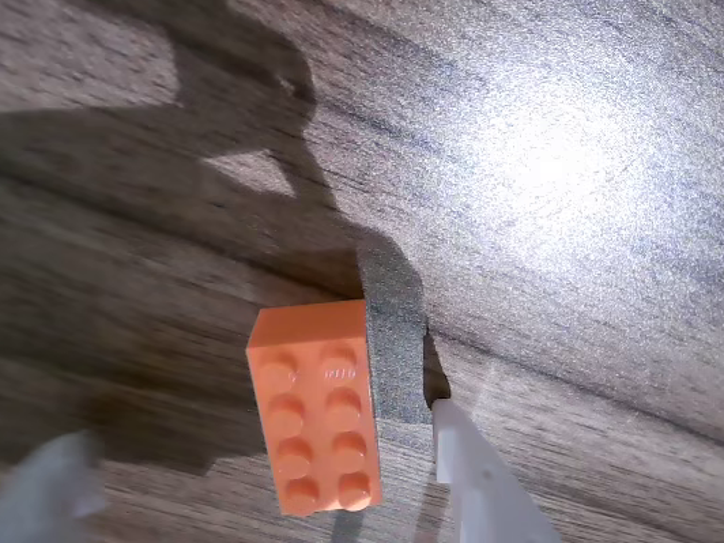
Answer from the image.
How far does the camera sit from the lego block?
6.6 centimetres
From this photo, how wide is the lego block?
1.6 centimetres
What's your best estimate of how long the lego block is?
3.3 centimetres
